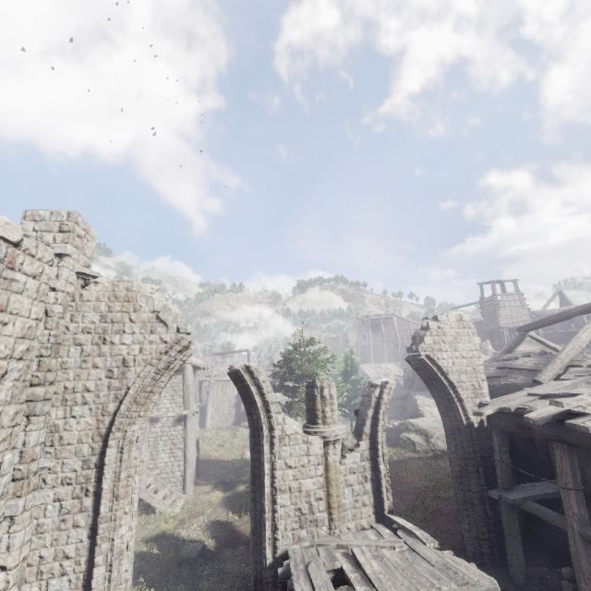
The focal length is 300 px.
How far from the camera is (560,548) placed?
9789mm

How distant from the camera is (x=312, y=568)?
17.9ft

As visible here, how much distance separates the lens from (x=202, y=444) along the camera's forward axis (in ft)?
89.6

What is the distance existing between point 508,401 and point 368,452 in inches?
186

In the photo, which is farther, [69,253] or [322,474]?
[322,474]

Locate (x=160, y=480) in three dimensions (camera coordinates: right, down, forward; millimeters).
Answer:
(-7647, 10466, 16703)

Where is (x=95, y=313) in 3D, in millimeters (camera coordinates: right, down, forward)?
(-5481, 494, 8102)

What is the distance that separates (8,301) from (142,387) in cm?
346

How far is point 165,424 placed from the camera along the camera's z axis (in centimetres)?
1766

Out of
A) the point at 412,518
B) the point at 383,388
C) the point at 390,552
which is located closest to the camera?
the point at 390,552

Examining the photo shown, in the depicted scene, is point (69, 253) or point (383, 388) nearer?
point (69, 253)

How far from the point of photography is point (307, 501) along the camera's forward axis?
327 inches

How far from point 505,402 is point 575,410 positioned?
2999 millimetres

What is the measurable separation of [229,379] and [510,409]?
3076 cm

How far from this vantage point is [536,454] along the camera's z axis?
35.3 ft

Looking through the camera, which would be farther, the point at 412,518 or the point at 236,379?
the point at 412,518

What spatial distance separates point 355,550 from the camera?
19.0 feet

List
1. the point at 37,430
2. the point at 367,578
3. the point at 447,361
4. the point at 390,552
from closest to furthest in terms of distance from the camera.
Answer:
the point at 367,578, the point at 390,552, the point at 37,430, the point at 447,361

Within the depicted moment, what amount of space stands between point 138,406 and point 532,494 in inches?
455

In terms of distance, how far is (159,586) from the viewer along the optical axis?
9633 mm

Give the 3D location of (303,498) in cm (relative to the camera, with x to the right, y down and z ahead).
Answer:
(22, 570, 830)

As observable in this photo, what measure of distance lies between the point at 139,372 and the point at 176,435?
1179 centimetres

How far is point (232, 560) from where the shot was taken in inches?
433
